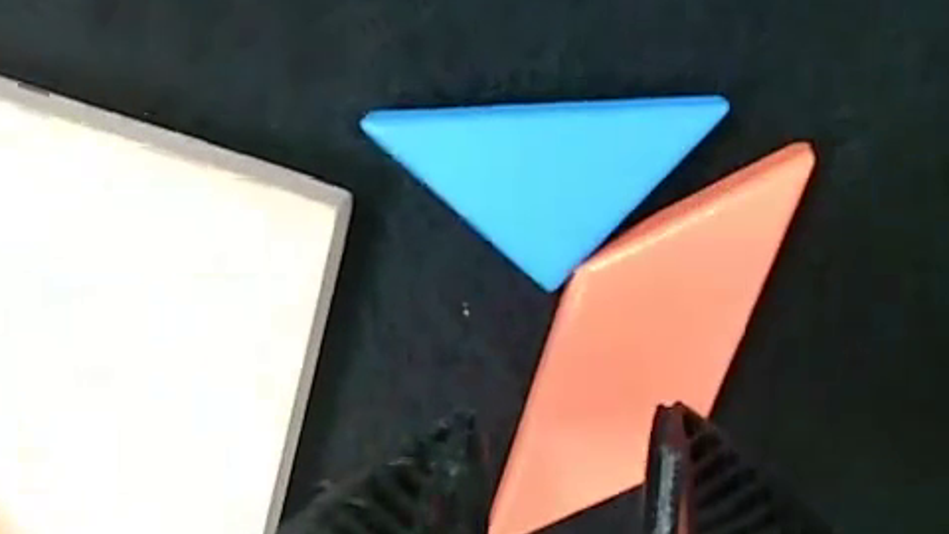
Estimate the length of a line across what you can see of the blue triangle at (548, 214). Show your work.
Physical span ≈ 2.6 cm
Opposite edges: (544, 104), (552, 289)
Span in pixels = √((552 − 544)² + (289 − 104)²) = 185 px
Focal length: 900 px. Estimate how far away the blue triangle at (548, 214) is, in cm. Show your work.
Depth = focal length × physical span ÷ span in pixels = 900 × 2.6 ÷ 185 = 12.6 cm
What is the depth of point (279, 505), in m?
0.149
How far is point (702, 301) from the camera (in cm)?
12.8
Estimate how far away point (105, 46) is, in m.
0.122
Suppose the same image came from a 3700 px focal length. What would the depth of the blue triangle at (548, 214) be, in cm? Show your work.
Depth = focal length × physical span ÷ span in pixels = 3700 × 2.6 ÷ 185 = 52.0 cm
